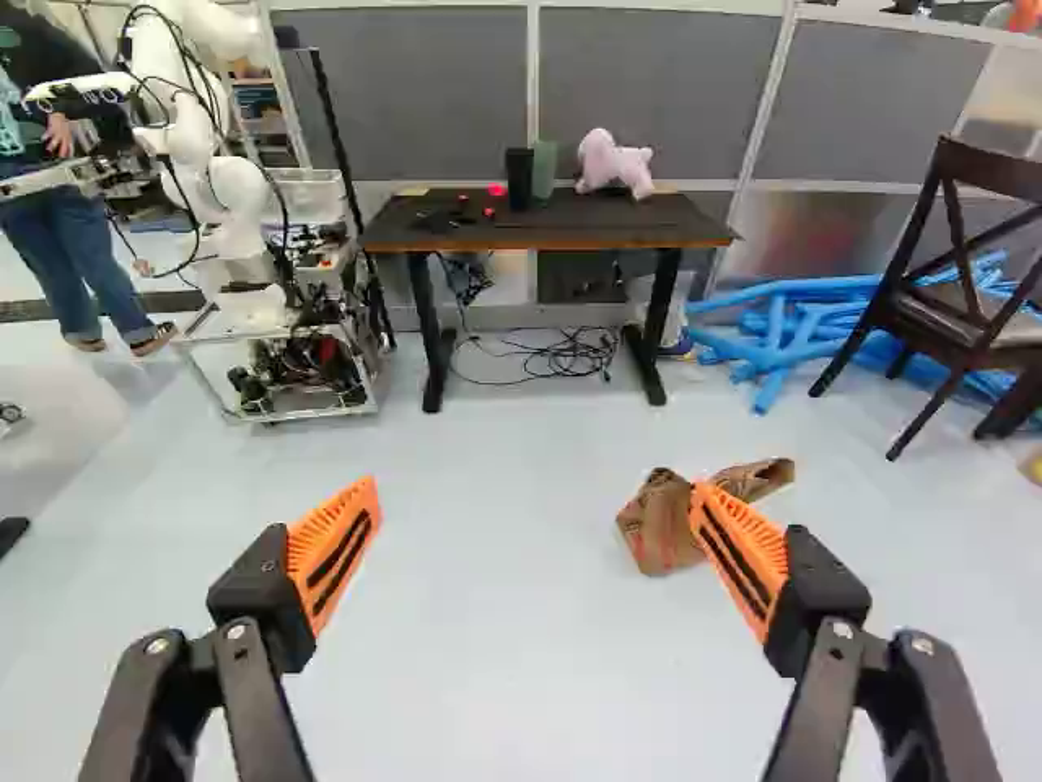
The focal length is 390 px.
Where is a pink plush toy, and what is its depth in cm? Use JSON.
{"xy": [616, 163], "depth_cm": 132.7}
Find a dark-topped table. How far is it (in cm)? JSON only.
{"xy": [694, 225], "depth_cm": 115.7}
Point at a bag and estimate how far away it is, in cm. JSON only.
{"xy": [658, 525], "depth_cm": 92.5}
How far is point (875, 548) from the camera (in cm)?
107.3
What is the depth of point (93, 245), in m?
1.41
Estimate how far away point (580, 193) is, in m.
1.42
